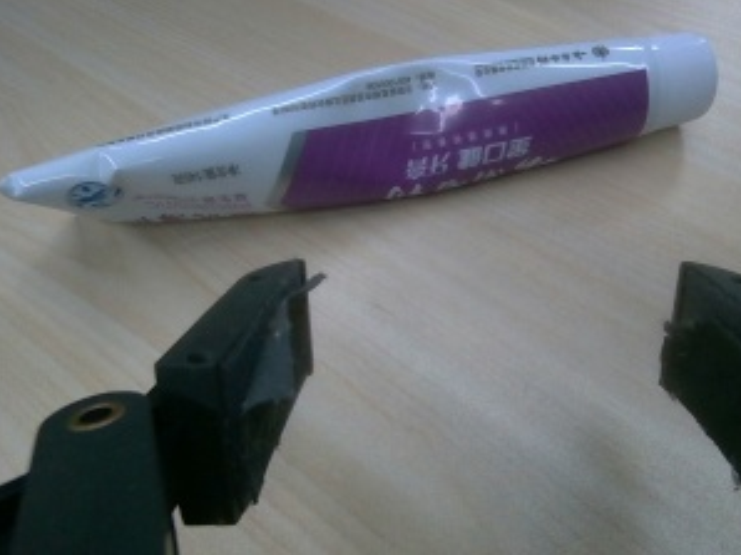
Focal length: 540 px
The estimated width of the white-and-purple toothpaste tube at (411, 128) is 35 millimeters.
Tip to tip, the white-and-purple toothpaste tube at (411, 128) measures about 191 millimeters.
